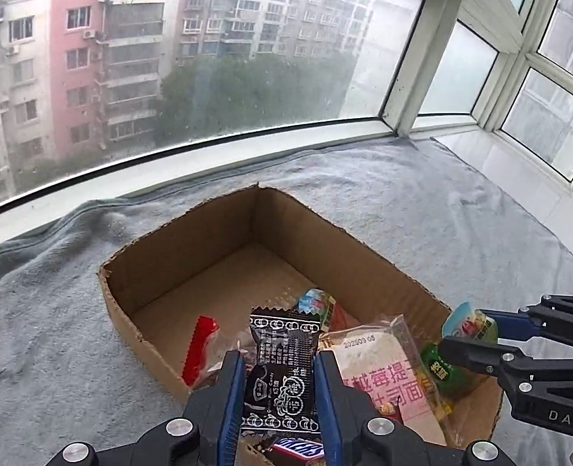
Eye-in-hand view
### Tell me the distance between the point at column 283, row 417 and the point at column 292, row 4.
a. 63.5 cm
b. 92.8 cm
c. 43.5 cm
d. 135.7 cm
c

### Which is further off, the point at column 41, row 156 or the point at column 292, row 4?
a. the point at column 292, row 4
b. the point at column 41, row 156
a

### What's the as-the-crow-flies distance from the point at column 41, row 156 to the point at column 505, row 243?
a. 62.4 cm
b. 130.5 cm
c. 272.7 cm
a

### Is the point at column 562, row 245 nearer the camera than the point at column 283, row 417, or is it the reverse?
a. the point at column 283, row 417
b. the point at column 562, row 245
a

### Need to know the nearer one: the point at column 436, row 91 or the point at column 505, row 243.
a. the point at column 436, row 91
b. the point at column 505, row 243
b

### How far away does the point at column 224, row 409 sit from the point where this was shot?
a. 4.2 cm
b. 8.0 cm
b

